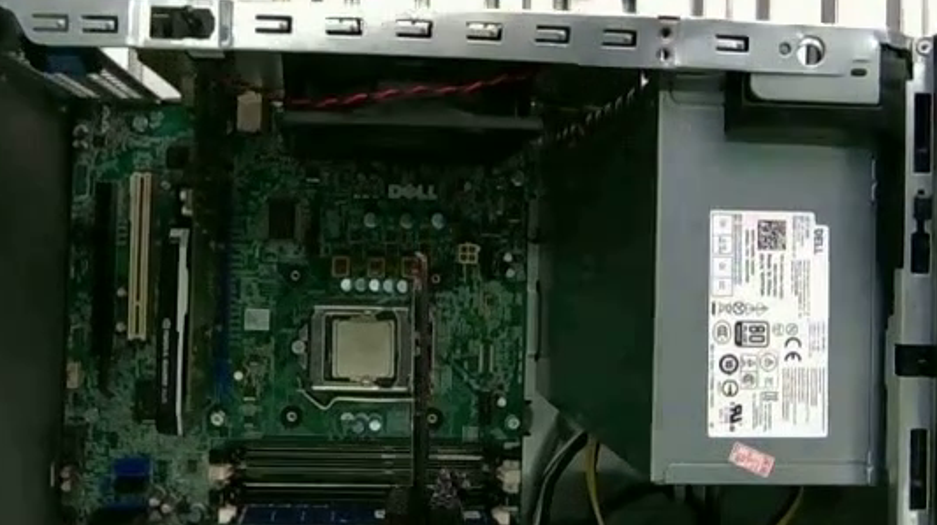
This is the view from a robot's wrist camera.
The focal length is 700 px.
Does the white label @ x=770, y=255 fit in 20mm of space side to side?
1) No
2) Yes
1)

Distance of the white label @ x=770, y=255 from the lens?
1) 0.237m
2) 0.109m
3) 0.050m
1)

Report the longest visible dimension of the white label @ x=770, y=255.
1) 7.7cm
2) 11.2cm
1)

